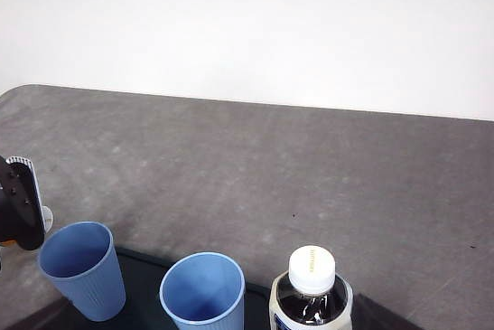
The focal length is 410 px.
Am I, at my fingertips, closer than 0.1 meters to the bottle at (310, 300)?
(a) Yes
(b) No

(b) No

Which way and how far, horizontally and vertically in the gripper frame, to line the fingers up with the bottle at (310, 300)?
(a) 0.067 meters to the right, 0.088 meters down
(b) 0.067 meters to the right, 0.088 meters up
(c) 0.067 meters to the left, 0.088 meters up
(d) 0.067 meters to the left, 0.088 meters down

(a) 0.067 meters to the right, 0.088 meters down

